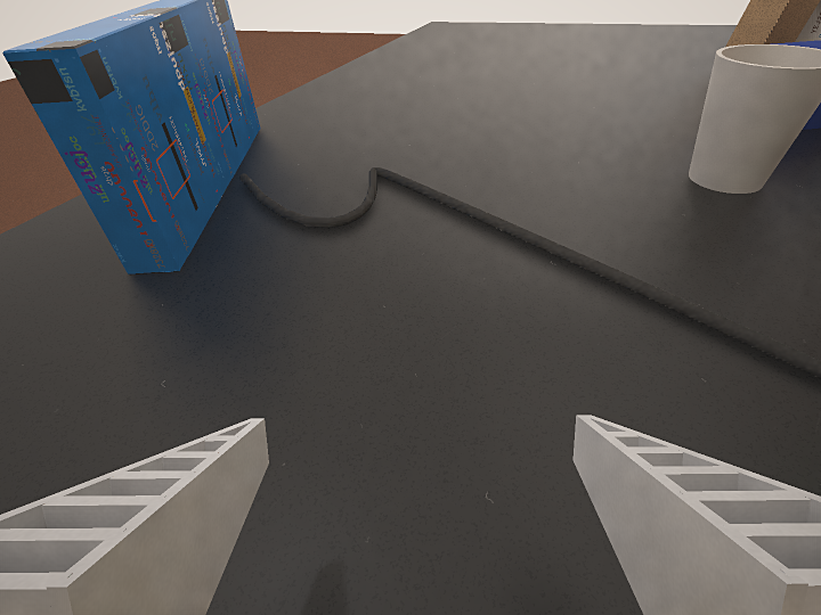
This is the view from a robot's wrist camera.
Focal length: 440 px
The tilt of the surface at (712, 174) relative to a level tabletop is 83 deg.
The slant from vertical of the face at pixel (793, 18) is 0 deg.
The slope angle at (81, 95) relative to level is 90 deg.
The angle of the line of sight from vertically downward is 49 deg.
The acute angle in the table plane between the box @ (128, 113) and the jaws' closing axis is 86 deg.
